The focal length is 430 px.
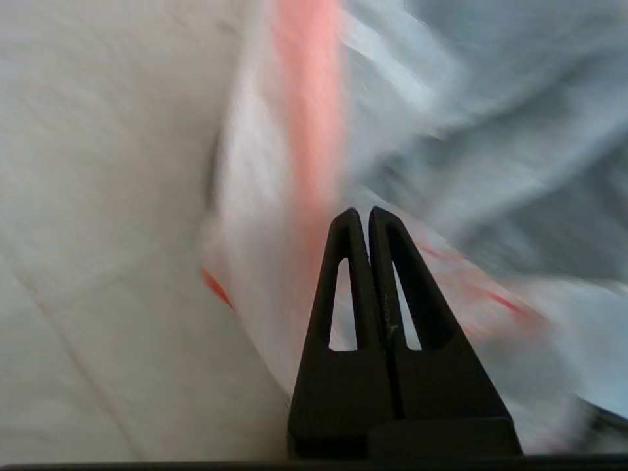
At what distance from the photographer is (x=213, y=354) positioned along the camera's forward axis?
439 millimetres

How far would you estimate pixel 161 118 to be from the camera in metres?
0.39

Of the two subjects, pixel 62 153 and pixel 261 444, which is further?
pixel 261 444

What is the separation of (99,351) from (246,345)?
0.457 ft

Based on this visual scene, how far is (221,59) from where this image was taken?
0.40m

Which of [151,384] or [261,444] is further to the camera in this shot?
[261,444]

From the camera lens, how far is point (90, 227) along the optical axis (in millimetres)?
378

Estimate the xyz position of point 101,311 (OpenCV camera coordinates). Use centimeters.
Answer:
(-19.4, 6.9, 39.1)

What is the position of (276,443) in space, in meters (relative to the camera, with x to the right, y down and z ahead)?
(-0.043, 0.238, 0.482)

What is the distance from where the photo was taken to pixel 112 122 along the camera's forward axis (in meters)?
0.37

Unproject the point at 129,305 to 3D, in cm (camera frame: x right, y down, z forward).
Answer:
(-17.2, 6.6, 40.0)

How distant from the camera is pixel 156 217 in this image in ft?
1.31

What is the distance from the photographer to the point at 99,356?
0.40 metres

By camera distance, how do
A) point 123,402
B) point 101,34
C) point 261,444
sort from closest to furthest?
1. point 101,34
2. point 123,402
3. point 261,444

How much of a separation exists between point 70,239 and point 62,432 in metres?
0.18

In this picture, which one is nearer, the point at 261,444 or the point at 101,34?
the point at 101,34

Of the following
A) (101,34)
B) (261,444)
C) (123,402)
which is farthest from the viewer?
(261,444)

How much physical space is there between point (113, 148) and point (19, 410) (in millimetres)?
243

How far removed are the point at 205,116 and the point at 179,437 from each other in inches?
12.75

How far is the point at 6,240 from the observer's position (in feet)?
1.16

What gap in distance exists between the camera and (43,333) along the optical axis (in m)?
0.37

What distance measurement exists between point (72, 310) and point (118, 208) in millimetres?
99

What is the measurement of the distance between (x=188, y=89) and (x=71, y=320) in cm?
23.3
